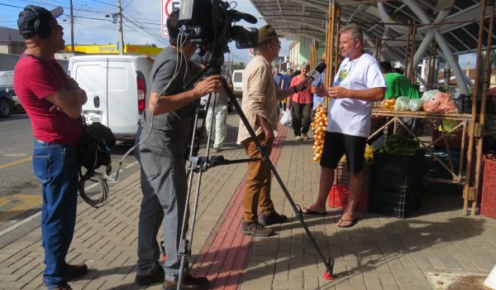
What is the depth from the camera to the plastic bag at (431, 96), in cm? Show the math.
Opposite edges: (421, 96), (439, 91)
Physical size across the line of sight: about 24.3 cm
Size in the image = sqrt((439 - 421)^2 + (96 - 91)^2) = 19 px
Focal length: about 440 px
Depth = focal length * physical size / size in the image = 440 * 24.3 / 19 = 562.7 cm
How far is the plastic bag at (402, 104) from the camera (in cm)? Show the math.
Opposite edges: (394, 106), (409, 106)
Physical size across the line of sight: about 18.7 cm
Size in the image = 409 - 394 = 15 px
Depth = focal length * physical size / size in the image = 440 * 18.7 / 15 = 548.5 cm
